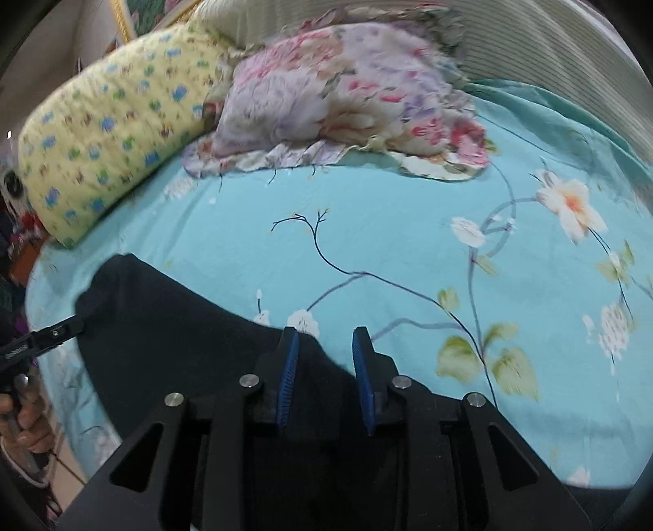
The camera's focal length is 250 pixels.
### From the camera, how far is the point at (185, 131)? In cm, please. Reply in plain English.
From the look of it, the point at (185, 131) is 36.9cm from the camera.

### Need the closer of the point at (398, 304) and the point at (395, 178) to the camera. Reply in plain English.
Looking at the point at (398, 304) and the point at (395, 178), what sits nearer the lens is the point at (398, 304).

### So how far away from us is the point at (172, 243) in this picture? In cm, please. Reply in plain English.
The camera is separated from the point at (172, 243) by 27.8cm.

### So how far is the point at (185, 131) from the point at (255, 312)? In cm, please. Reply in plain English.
In the real scene, the point at (185, 131) and the point at (255, 312) are separated by 39.7cm, point to point.

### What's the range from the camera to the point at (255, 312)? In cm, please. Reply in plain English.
From the viewpoint of this photo, the point at (255, 312) is 19.9cm away.

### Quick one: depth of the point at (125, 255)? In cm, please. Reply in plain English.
The point at (125, 255) has a depth from the camera of 22.7cm.

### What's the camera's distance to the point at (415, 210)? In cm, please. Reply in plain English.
From where the picture was taken, the point at (415, 210) is about 22.1cm away.

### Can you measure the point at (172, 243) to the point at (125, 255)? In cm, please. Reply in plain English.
As the crow flies, the point at (172, 243) to the point at (125, 255) is 6.6cm.

